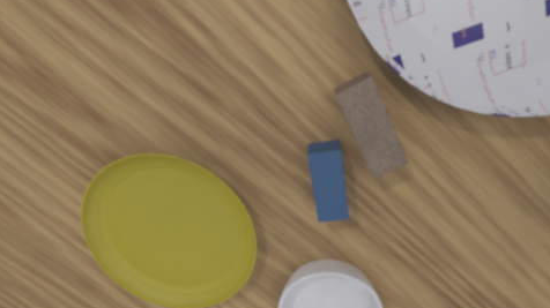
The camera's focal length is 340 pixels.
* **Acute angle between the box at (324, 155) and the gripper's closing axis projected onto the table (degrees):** 79°
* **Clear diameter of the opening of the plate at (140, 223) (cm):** 15.9 cm
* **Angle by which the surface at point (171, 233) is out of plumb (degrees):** 90°
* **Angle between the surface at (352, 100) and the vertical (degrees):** 90°
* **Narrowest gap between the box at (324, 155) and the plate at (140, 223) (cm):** 5.5 cm
